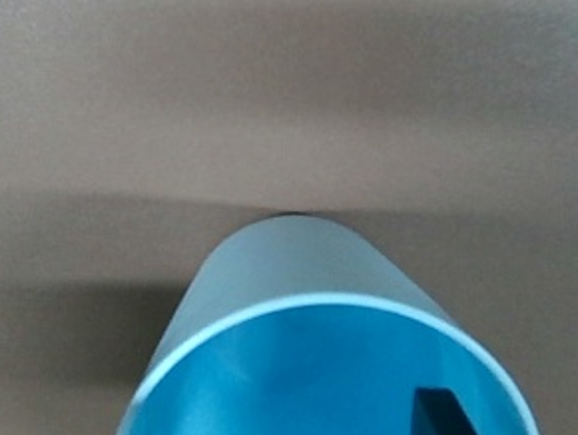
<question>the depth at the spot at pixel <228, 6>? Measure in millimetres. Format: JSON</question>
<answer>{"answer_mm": 195}</answer>
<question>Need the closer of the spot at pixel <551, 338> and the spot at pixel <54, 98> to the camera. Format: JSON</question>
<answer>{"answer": "spot at pixel <54, 98>"}</answer>
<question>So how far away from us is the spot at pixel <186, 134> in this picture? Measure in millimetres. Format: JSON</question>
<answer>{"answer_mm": 204}</answer>
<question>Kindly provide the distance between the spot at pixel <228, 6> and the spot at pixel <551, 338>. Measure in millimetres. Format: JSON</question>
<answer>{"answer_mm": 131}</answer>
